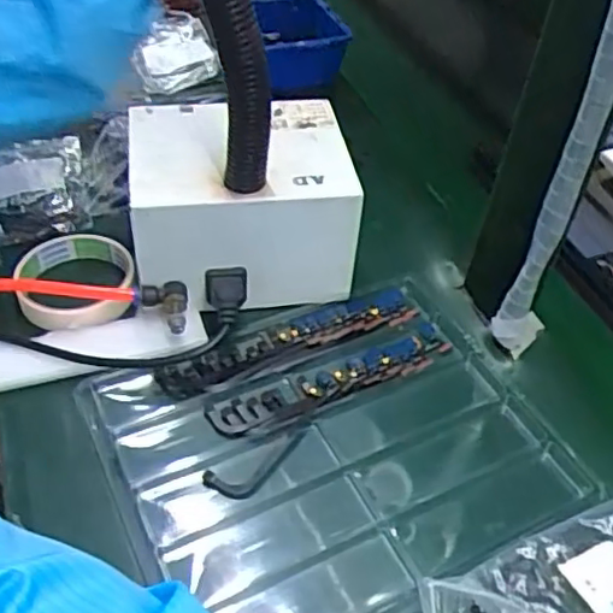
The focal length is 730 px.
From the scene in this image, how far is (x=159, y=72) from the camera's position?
2.652 ft

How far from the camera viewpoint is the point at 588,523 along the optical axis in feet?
1.44

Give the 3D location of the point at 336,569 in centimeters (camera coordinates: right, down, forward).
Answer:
(1.7, 14.8, 41.7)

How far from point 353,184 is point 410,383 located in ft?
0.47

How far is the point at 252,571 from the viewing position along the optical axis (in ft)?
1.37

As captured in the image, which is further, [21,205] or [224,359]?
[21,205]

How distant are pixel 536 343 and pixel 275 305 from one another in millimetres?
199

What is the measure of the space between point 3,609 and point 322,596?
16.8 centimetres

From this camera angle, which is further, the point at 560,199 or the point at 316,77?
the point at 316,77

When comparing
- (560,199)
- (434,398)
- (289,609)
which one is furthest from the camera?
(434,398)

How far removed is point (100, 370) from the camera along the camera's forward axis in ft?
1.62

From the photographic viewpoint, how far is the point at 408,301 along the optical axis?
564mm

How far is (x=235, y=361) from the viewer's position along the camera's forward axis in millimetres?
517

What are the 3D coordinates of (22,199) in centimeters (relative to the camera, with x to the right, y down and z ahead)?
(-24.7, -9.3, 63.2)

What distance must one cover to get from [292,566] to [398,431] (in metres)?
0.11

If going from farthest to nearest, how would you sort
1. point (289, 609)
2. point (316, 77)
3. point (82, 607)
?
point (316, 77), point (289, 609), point (82, 607)

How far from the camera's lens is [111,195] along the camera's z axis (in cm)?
64.1

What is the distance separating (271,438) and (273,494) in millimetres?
38

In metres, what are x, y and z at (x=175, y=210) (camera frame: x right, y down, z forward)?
(-0.087, -0.064, 0.482)

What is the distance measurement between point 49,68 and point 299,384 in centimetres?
30.6

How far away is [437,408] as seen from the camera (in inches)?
19.65

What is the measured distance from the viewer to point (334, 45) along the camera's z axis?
79.2cm
